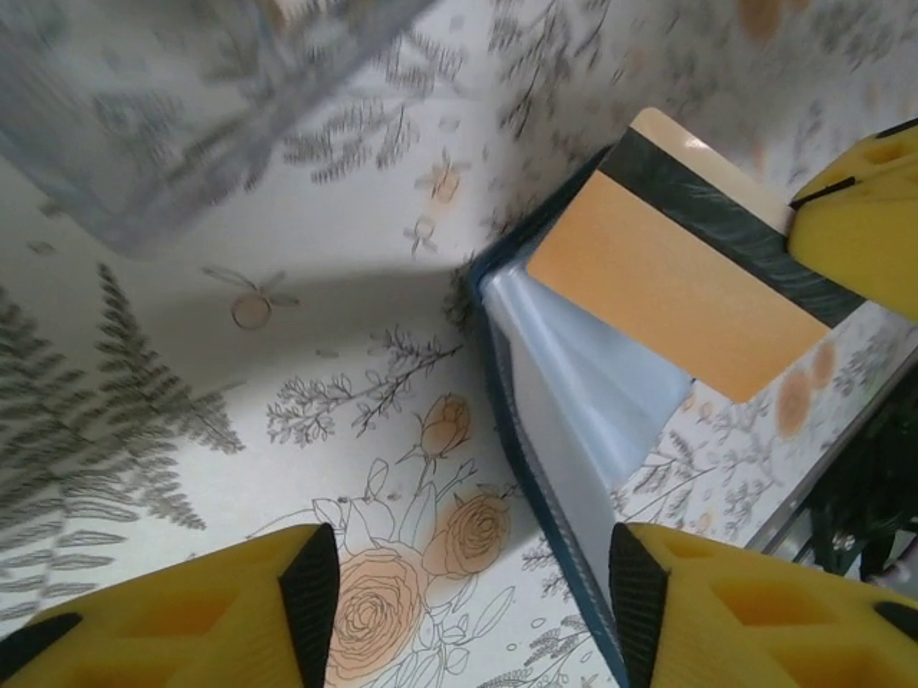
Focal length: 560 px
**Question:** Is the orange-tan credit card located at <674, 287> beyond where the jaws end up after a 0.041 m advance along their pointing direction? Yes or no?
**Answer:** Yes.

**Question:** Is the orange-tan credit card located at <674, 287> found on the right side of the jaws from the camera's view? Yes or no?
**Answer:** Yes.

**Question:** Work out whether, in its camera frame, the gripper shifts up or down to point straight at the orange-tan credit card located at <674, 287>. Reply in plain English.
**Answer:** The answer is up.

